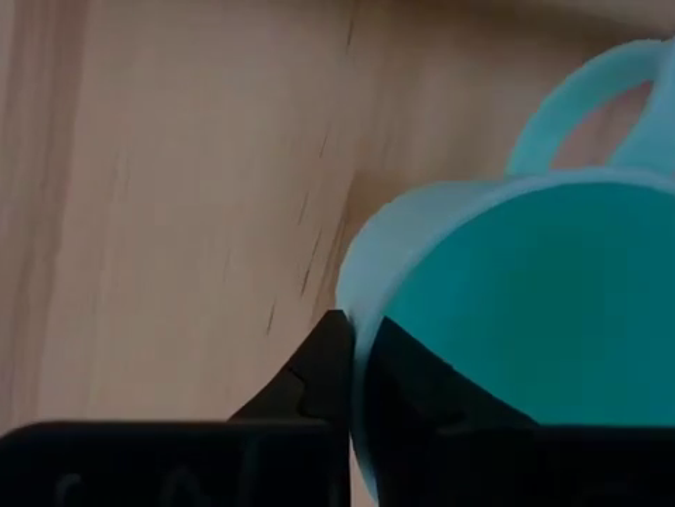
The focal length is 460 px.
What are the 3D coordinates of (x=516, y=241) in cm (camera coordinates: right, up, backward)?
(5.0, 0.3, -13.0)

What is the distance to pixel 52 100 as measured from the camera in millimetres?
178

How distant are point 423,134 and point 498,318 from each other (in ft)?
0.278

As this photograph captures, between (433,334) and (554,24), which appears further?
(554,24)

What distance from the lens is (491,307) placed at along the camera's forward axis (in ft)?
0.451

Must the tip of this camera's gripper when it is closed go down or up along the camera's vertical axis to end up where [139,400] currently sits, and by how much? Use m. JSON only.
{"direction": "down", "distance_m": 0.046}

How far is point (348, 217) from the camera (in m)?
0.191

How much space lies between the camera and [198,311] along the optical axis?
0.634ft

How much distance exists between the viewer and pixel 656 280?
120 millimetres

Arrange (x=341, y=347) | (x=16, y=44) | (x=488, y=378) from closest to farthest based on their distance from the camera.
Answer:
(x=341, y=347)
(x=488, y=378)
(x=16, y=44)

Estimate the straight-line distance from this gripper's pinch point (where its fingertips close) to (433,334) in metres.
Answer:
0.035

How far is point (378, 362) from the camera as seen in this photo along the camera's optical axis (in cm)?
8.1

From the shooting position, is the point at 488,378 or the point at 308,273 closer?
the point at 488,378

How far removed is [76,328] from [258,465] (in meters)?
0.191

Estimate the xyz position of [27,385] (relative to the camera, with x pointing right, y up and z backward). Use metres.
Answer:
(-0.139, -0.059, -0.195)

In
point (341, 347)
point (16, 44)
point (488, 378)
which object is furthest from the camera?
point (16, 44)

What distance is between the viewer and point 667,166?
0.327 ft

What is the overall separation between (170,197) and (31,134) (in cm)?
6.2

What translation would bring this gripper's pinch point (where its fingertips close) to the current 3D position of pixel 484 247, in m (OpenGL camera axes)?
(0.037, 0.022, -0.021)

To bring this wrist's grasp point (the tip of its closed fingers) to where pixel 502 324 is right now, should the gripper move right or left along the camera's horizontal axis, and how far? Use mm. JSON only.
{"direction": "right", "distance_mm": 44}

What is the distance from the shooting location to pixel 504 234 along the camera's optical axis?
129mm

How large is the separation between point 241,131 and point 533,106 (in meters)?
0.119

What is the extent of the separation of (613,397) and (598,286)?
30 millimetres

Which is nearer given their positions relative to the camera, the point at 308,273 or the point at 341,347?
the point at 341,347

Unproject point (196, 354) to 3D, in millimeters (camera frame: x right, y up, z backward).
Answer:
(-62, -44, -196)

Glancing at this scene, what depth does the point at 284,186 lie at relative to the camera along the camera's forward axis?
187mm

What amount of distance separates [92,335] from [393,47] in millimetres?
175
